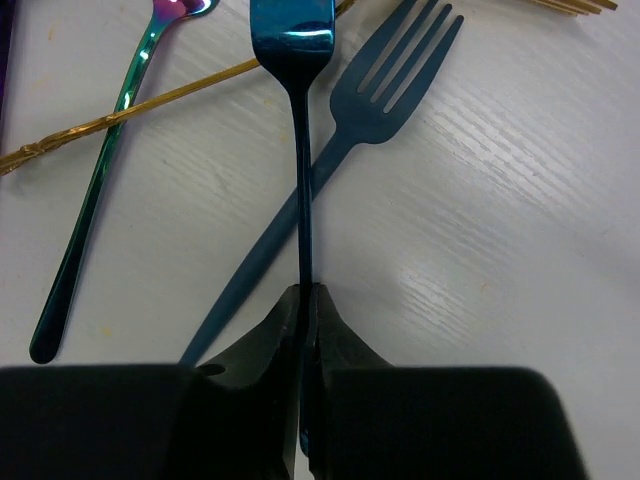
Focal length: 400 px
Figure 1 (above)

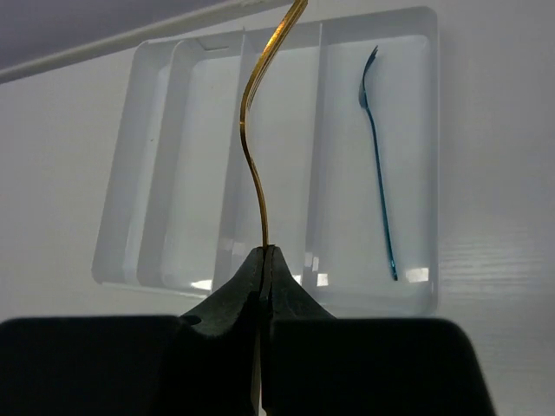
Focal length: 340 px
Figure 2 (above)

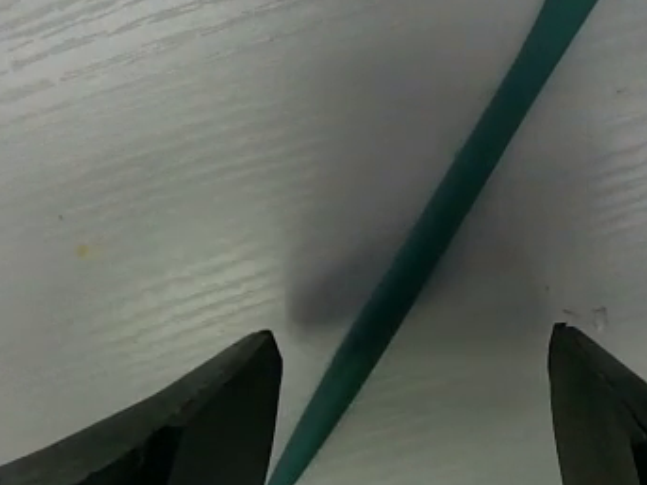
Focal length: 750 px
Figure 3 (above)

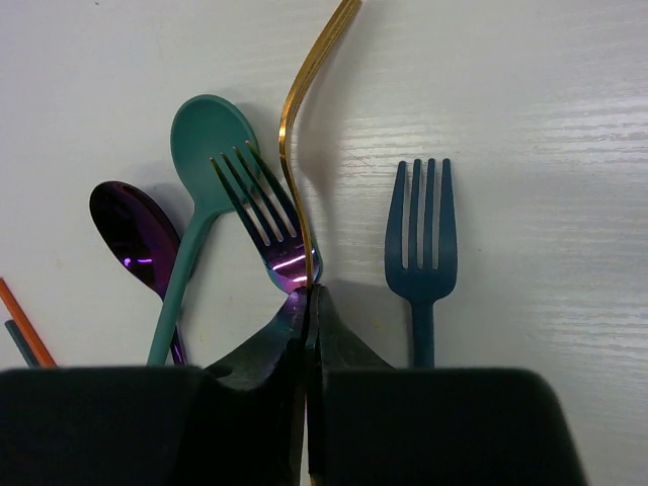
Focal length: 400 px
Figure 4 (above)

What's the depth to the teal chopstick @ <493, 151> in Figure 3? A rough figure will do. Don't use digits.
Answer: fourteen centimetres
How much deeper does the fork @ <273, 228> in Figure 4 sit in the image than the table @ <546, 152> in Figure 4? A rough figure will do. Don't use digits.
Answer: three centimetres
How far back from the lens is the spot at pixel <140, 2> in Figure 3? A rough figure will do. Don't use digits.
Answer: fourteen centimetres
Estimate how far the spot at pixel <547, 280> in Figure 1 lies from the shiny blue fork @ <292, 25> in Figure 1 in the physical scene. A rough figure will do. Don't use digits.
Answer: thirteen centimetres
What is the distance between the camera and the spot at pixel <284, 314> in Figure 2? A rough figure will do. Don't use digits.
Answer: eight centimetres
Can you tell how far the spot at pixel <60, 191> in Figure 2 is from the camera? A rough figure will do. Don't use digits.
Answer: forty-four centimetres
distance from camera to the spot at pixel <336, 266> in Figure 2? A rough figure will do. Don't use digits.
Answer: thirty centimetres
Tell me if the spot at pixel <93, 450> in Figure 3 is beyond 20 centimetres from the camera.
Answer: no
